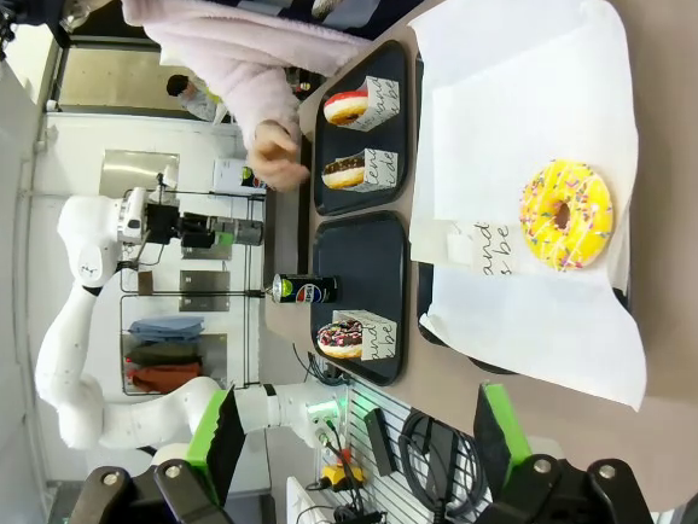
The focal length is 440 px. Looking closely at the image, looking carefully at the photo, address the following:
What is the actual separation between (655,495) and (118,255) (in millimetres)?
907

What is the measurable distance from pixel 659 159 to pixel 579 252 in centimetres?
10.8

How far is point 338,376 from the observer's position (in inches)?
43.69

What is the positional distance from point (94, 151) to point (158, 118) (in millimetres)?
704

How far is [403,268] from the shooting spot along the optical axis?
615mm

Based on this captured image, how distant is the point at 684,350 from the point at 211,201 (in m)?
4.165

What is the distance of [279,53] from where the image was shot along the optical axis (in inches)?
30.82

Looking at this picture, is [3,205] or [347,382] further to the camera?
[3,205]

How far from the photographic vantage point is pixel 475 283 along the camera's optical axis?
0.468 meters

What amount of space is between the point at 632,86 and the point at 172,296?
13.027ft

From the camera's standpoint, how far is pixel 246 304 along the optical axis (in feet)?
13.309

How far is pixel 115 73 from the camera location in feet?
11.871

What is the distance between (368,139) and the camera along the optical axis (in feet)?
2.363

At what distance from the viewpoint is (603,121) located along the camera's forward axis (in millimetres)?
320

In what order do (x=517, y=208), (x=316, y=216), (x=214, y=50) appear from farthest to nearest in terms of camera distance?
(x=316, y=216) > (x=214, y=50) > (x=517, y=208)

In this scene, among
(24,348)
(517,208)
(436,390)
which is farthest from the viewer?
(24,348)

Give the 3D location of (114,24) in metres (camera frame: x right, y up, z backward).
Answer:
(-2.344, 2.392, -3.483)

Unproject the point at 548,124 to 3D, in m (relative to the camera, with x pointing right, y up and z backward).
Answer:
(0.194, 0.133, -0.380)

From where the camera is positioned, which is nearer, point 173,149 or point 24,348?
point 24,348

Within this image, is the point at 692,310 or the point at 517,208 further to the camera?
the point at 517,208

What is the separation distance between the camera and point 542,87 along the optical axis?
385 mm

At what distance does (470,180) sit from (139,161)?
4.014 m

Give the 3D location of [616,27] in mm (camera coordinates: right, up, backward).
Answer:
(228, 201, -284)
